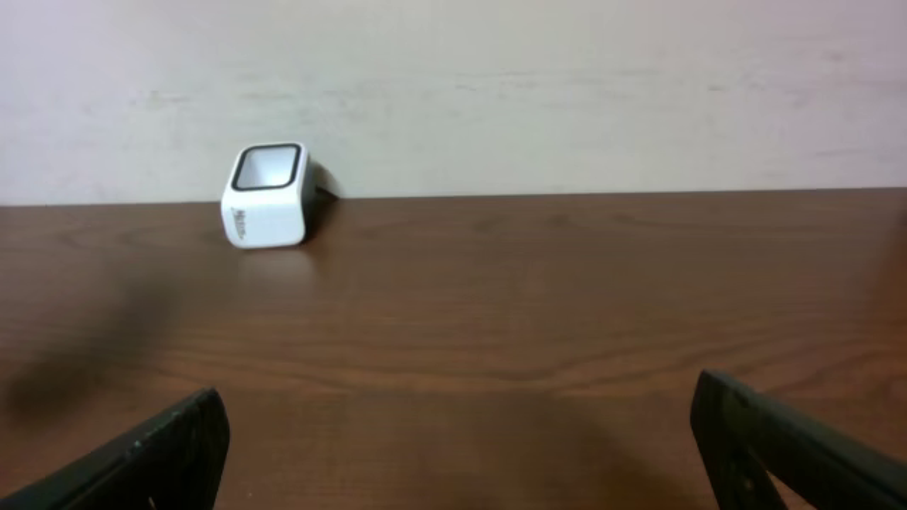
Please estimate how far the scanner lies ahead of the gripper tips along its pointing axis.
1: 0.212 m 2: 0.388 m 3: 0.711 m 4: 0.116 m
2
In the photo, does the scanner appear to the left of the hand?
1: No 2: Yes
2
